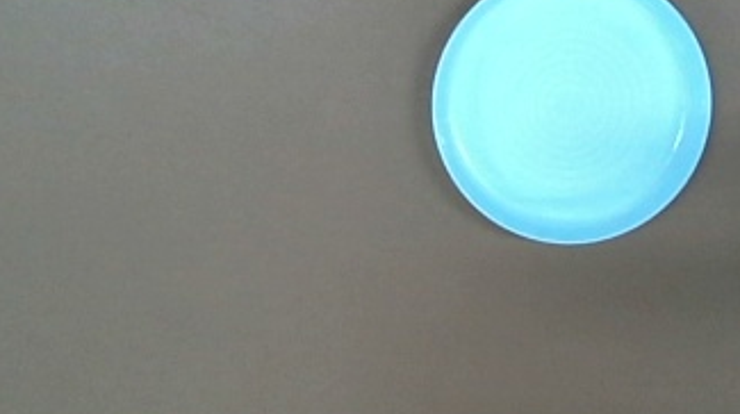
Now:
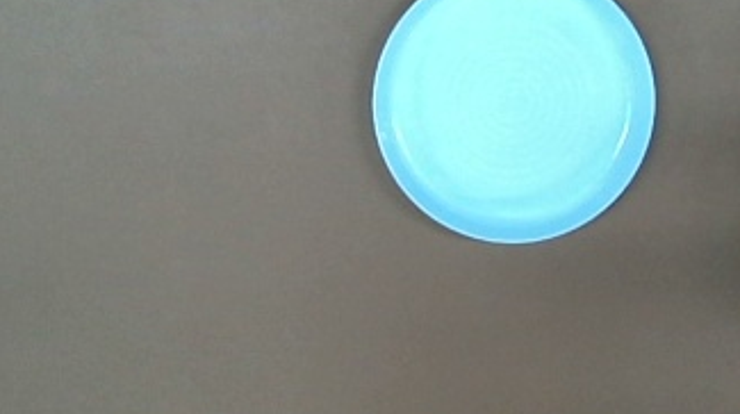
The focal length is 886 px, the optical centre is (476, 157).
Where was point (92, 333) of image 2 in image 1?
[137, 309]
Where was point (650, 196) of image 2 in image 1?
[698, 205]
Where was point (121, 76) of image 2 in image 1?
[183, 55]
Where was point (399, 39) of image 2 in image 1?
[462, 35]
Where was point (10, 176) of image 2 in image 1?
[65, 149]
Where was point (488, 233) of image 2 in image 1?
[537, 232]
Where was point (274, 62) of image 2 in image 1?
[335, 51]
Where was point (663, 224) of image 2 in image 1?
[709, 233]
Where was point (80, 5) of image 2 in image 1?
out of view
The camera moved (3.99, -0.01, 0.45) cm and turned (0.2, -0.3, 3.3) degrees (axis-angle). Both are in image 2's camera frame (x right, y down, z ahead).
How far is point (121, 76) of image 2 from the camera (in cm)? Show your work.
Same point in image 1: (183, 55)
Lens distortion: small
With the camera's turn undone = (183, 55) rotated by (-0.2, 0.3, -3.3) degrees = (183, 75)
Shift in x = 183 − 121 = 62 px
Pixels from centre = 183 − 476 = -293 px
Depth = (focal length × move right − pixels from centre × move ahead) / shift = (886 × 3.99 − (-293) × 0.45) / 62 = (3535.14 − (-131.85)) / 62 = 3666.99 / 62 = 59.1 cm
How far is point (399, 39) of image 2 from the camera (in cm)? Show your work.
Same point in image 1: (462, 35)
Lens distortion: small
With the camera's turn undone = (462, 35) rotated by (-0.2, 0.3, -3.3) degrees = (460, 39)
Shift in x = 460 − 399 = 61 px
Pixels from centre = 460 − 476 = -16 px
Depth = (focal length × move right − pixels from centre × move ahead) / shift = (886 × 3.99 − (-16) × 0.45) / 61 = (3535.14 − (-7.2)) / 61 = 3542.34 / 61 = 58.1 cm
